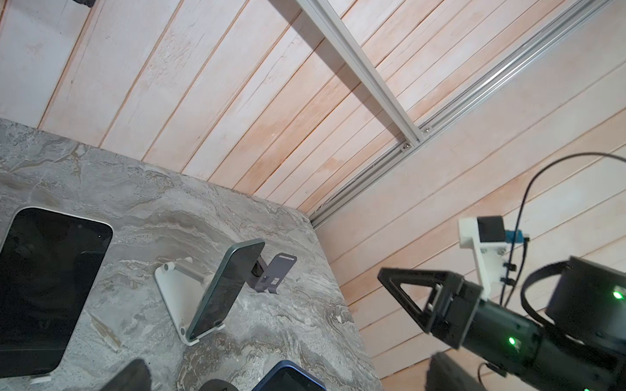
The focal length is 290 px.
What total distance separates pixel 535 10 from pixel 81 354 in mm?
964

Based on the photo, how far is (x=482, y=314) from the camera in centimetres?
31.8

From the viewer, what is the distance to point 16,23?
0.303 metres

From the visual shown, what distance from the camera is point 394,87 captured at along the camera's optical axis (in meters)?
0.667

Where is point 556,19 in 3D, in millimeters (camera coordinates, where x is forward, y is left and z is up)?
(705, -531, 361)

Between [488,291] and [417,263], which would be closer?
[488,291]

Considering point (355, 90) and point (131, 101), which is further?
point (355, 90)

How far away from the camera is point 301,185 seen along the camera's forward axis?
804 mm

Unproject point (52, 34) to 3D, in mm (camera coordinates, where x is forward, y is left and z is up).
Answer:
(324, 309, 179)

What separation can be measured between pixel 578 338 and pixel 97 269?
1.436ft

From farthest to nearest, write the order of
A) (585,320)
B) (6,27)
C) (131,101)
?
(131,101), (6,27), (585,320)

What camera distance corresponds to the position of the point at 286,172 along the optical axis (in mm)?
730

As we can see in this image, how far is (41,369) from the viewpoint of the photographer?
24.1 cm

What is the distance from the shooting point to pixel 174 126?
489mm

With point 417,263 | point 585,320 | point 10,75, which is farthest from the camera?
point 417,263

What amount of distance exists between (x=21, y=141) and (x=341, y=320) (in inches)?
26.80

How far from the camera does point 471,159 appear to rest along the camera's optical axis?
2.507ft

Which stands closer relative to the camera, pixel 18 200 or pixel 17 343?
pixel 17 343

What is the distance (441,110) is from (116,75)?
728 mm

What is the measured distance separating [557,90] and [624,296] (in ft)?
1.955

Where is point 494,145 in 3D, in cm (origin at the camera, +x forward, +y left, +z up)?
(74.5, -43.1, 11.1)

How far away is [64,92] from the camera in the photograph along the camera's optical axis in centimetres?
37.1

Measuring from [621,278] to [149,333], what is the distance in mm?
486
